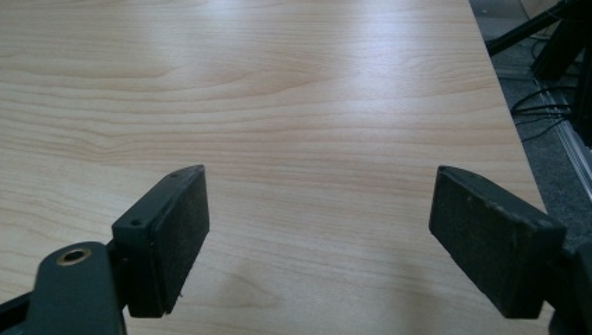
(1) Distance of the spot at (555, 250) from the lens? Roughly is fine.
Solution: 6 cm
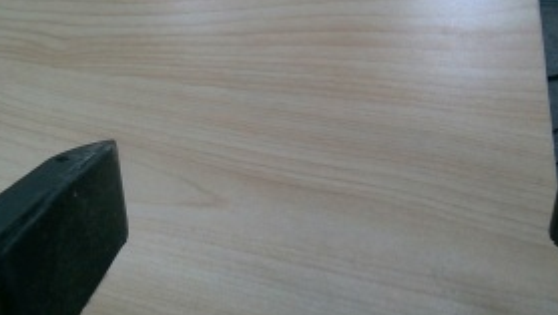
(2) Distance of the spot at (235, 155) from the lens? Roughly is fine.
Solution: 16 cm
